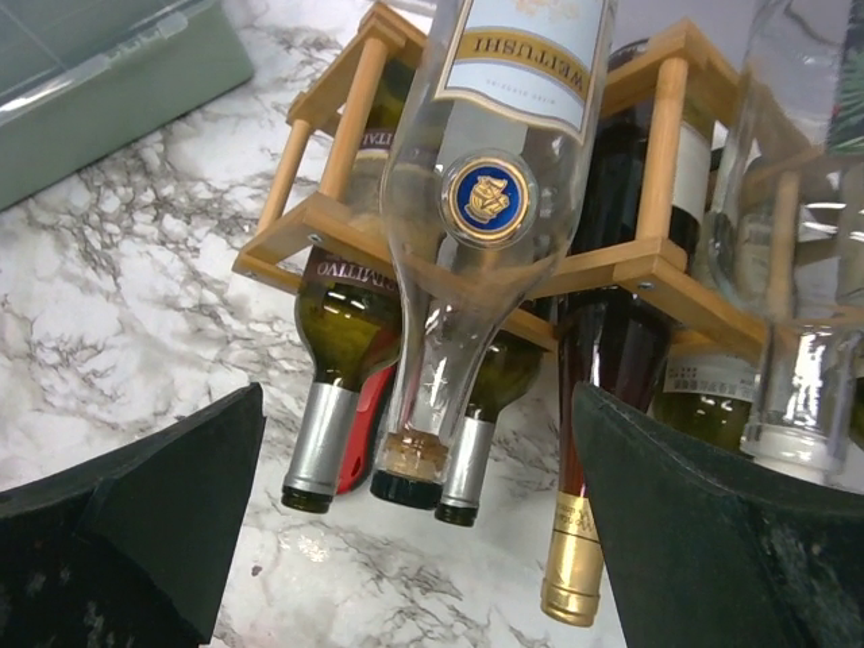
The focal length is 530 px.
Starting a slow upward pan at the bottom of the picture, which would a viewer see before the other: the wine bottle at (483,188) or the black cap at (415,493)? the black cap
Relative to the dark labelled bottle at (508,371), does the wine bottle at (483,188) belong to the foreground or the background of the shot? the foreground
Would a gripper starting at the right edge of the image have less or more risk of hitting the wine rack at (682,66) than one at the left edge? more
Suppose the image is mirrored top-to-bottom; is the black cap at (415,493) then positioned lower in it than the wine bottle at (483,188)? no
